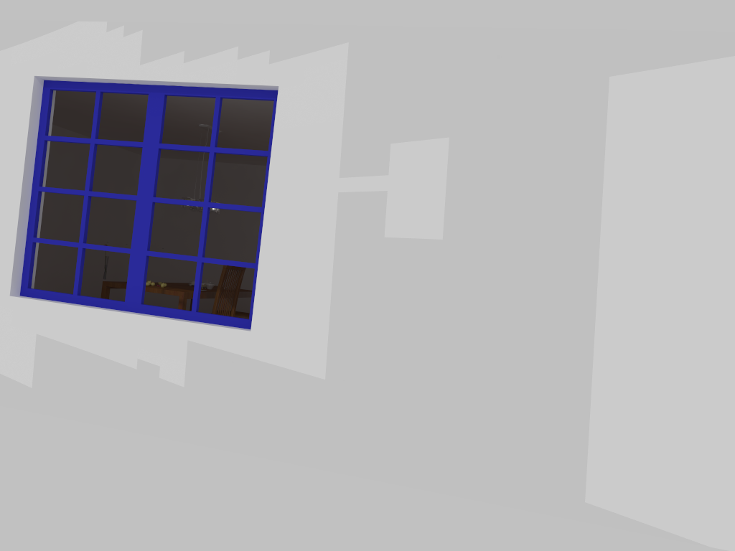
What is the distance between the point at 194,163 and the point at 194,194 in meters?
0.46

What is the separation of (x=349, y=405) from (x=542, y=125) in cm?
183

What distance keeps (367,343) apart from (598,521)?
1.48m

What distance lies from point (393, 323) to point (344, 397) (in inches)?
19.8

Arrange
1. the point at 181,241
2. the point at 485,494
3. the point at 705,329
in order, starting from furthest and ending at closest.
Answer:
the point at 181,241, the point at 485,494, the point at 705,329

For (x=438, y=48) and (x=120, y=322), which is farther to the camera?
(x=120, y=322)

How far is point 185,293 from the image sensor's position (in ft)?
19.9

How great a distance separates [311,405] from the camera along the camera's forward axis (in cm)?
359

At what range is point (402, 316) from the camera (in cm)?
348

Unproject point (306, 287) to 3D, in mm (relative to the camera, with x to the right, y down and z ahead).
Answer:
(-345, 67, 3616)

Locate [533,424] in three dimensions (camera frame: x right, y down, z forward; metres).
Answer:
(0.86, 0.77, 3.29)

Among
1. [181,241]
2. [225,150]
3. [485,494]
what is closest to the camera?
[485,494]

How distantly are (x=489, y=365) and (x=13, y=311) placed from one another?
303 centimetres

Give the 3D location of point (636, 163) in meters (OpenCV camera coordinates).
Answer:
(1.35, -0.56, 3.20)

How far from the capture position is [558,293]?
10.8 ft

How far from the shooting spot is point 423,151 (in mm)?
3467

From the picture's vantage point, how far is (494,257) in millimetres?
3360

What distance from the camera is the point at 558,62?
10.8 ft

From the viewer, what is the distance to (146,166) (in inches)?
157

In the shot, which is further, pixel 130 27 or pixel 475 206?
pixel 130 27

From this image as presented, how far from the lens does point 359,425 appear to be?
352cm

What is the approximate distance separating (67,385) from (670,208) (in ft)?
11.9
